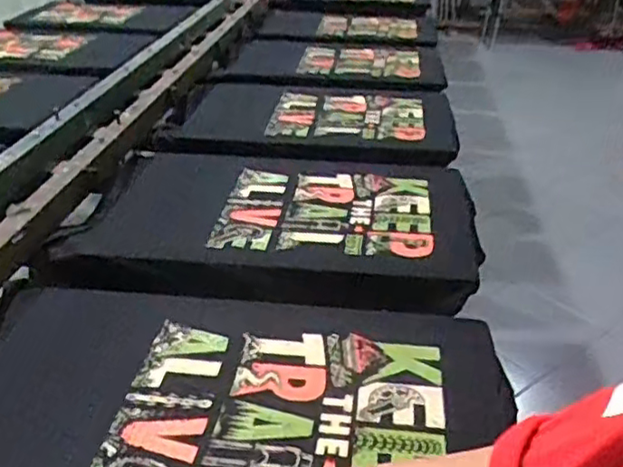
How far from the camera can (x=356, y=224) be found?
42.56 inches

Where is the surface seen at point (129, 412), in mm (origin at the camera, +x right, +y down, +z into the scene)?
(-196, 192, 714)

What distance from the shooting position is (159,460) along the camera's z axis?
0.658 m

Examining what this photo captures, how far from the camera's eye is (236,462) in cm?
66.0

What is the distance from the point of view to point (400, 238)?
1.037 meters

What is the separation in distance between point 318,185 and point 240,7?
1314mm

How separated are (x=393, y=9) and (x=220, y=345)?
1.688 metres

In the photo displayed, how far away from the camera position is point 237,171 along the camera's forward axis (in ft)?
3.998

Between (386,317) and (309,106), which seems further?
(309,106)

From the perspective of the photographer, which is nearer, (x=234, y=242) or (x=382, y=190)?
(x=234, y=242)

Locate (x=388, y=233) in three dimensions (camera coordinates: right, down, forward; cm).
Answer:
(12.2, 0.1, 104.9)

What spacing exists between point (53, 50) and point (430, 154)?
1194 millimetres

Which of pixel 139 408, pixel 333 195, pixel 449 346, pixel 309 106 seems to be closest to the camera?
pixel 139 408

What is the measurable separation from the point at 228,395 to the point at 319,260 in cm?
30.6

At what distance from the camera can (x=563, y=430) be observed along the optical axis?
0.293 m

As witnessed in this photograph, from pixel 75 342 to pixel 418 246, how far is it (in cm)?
50.4

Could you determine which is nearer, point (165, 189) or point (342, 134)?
point (165, 189)

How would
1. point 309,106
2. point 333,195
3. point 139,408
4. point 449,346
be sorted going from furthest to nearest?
point 309,106 > point 333,195 > point 449,346 > point 139,408

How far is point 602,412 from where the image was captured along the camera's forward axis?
291 millimetres

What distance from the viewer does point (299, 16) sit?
2212 millimetres

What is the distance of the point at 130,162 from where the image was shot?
4.462 feet

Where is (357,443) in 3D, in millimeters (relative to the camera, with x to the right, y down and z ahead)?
(47, 216, 684)
